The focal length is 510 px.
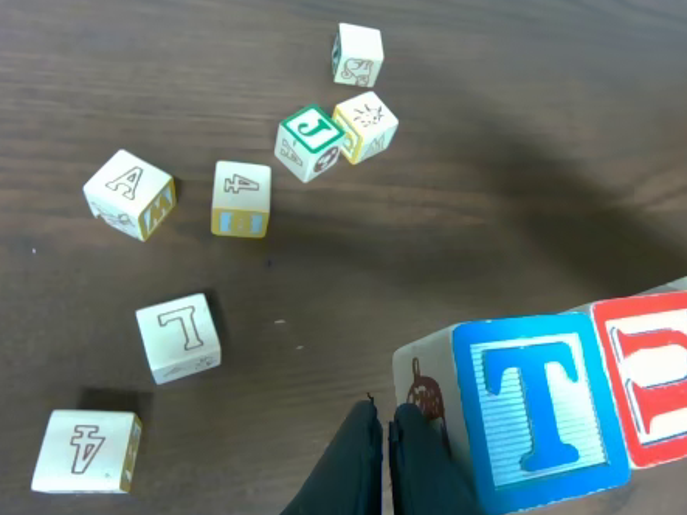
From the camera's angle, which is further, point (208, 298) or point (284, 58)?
point (284, 58)

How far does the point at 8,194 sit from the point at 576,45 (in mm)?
466

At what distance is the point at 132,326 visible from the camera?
0.258 metres

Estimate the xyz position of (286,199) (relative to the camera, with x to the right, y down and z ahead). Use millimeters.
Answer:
(-34, -35, 310)

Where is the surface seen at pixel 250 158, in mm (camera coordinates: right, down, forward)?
(-56, -61, 317)

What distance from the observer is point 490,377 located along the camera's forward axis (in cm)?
7.9

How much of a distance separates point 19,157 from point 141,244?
8.1cm

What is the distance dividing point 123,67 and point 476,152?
24.3 cm

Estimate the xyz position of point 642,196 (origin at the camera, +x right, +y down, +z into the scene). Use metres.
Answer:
(0.245, -0.050, 0.388)

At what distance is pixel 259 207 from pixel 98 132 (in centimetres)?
11.1

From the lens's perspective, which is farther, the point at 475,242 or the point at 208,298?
the point at 475,242

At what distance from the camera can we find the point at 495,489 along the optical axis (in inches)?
2.93

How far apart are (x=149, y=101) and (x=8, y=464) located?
0.206m

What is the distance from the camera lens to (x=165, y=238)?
0.282 metres

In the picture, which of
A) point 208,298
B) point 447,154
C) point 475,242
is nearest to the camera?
point 208,298

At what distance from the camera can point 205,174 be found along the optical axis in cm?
30.5

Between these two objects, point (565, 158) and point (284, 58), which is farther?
point (565, 158)

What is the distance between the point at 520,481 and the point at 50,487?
190 mm

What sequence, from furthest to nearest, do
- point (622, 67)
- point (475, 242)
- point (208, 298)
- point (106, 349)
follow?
1. point (622, 67)
2. point (475, 242)
3. point (208, 298)
4. point (106, 349)

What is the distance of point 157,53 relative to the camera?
13.22 inches

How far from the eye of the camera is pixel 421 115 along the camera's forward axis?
36.8 centimetres

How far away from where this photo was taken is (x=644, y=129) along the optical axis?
42.7 centimetres

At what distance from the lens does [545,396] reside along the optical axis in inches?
3.14
